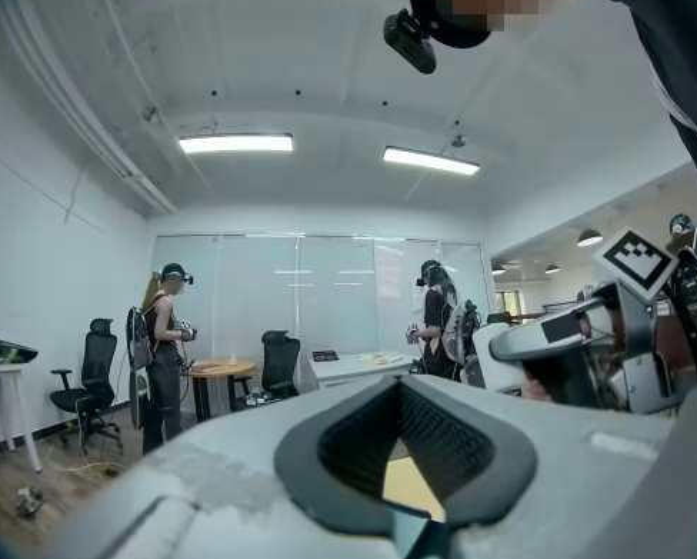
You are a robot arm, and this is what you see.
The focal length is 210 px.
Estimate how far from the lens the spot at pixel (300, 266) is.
279cm
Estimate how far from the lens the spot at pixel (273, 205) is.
288cm
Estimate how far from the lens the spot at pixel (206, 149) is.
178cm
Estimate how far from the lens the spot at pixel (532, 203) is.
233cm
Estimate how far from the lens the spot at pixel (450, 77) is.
161cm
